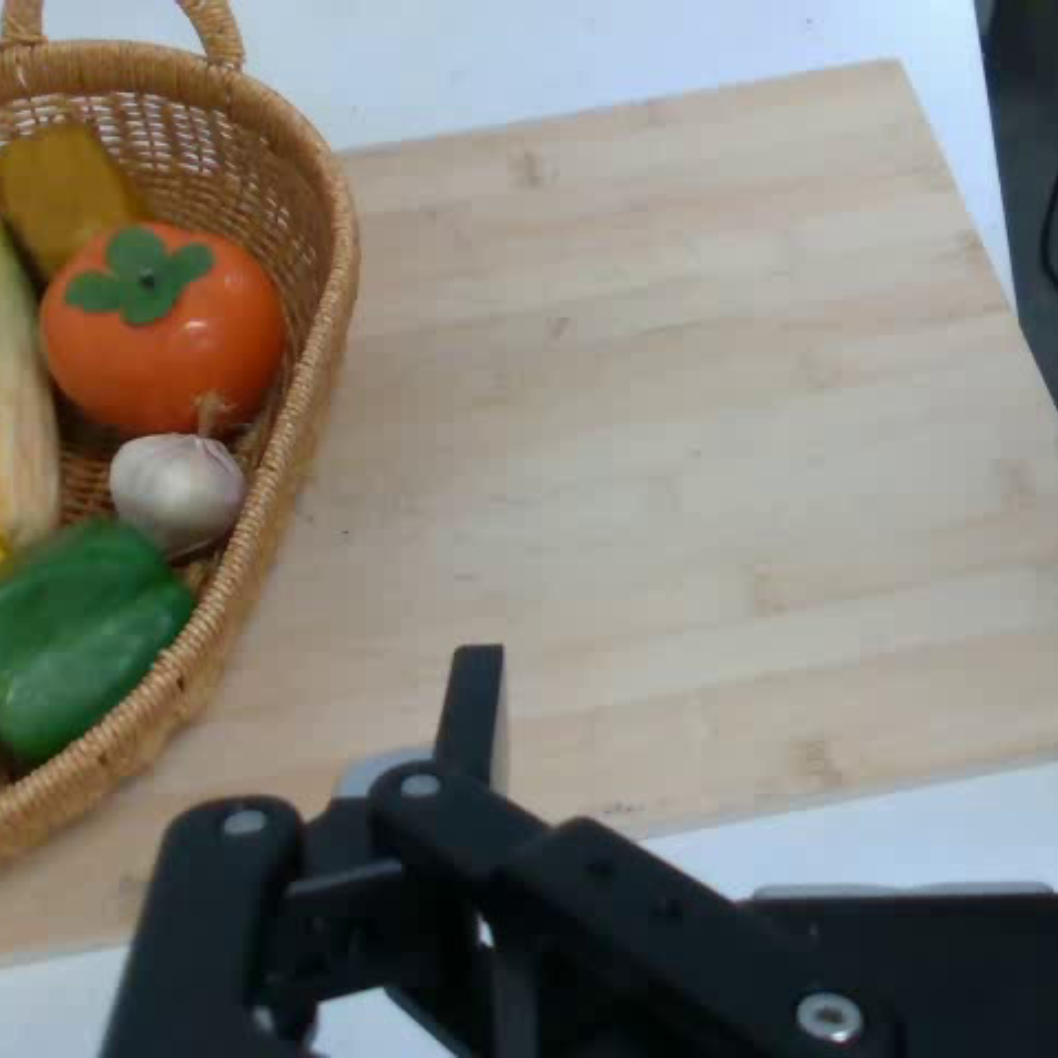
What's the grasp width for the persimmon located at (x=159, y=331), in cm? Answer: 8.9 cm
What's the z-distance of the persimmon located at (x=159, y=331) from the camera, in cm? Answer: 49.7 cm
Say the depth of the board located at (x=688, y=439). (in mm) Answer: 547 mm
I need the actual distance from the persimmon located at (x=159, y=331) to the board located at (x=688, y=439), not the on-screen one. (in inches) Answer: 8.3 in
